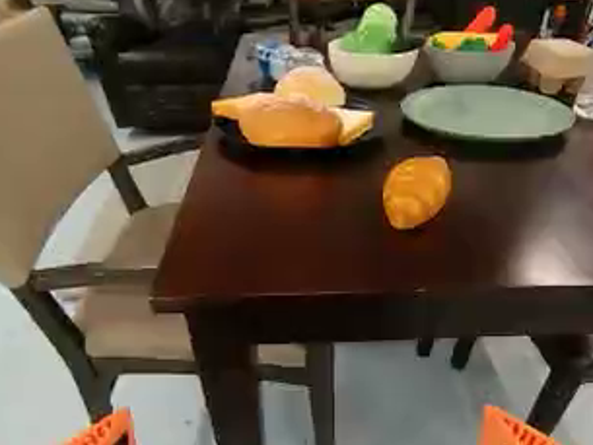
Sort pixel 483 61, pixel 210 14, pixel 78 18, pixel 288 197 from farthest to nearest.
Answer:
1. pixel 78 18
2. pixel 210 14
3. pixel 483 61
4. pixel 288 197

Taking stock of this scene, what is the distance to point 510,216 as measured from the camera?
0.494 meters

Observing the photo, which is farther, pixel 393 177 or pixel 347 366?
pixel 347 366

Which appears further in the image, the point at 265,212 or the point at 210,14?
the point at 210,14

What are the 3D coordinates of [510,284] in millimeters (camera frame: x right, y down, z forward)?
(181, 52, 388)

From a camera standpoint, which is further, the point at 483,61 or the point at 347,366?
the point at 347,366

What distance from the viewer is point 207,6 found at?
306.8cm

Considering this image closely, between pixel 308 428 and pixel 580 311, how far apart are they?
77.9 centimetres

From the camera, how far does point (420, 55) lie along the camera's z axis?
100.6 cm

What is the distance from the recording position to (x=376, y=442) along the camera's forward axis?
3.228 ft

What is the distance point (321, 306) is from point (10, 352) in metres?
1.287

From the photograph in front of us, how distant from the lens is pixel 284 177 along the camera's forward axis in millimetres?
587

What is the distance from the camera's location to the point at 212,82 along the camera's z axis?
2.817 meters

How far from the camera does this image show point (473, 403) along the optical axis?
108.1cm

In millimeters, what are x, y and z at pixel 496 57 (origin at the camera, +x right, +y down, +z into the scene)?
(348, -278, 881)

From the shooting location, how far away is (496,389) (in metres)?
1.117

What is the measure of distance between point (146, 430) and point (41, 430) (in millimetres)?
263

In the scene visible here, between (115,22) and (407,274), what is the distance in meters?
2.784

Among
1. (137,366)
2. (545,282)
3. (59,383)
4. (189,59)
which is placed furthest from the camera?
(189,59)

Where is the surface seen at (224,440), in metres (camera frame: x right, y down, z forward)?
(-0.079, 0.234, 0.469)

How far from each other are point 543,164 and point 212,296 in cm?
46.8

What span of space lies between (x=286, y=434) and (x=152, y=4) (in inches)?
110.91

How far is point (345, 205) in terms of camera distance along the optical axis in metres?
0.522
